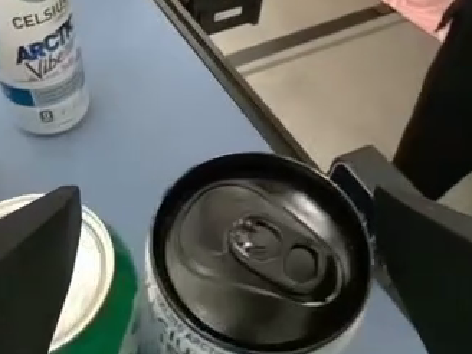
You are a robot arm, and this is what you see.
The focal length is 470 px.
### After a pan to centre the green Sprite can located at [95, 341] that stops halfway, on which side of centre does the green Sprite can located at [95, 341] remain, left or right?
left

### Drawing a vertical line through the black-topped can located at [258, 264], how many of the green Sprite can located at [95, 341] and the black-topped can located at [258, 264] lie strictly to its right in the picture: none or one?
none

